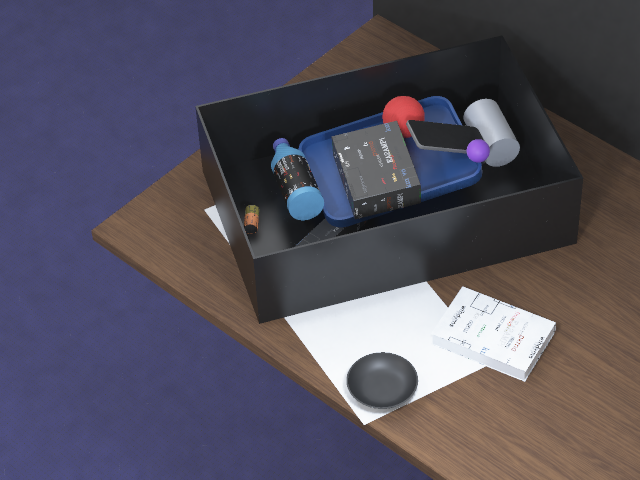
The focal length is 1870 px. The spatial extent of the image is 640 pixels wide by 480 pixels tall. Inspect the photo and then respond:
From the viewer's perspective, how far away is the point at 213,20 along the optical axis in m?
5.273

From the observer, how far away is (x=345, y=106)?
3542 millimetres

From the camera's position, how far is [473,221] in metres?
3.270

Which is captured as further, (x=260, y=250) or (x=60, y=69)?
(x=60, y=69)

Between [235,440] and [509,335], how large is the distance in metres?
1.209

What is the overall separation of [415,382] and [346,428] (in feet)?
3.733

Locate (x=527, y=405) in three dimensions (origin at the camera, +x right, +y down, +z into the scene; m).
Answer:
(0.350, 0.279, 3.152)

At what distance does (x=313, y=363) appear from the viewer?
10.597 feet

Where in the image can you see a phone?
[442, 136]

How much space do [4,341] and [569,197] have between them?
1722 mm

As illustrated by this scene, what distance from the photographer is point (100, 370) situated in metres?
4.424

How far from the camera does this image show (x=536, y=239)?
335.6 cm

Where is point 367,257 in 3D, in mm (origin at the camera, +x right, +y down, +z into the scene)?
(83, 30, 3254)

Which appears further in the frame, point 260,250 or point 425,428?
point 260,250

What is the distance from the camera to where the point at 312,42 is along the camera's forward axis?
5.194 m

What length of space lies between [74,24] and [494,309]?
2368 millimetres

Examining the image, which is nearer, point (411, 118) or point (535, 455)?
point (535, 455)

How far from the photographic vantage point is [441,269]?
3.337 metres

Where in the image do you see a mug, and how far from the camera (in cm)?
(493, 131), 346.6 cm
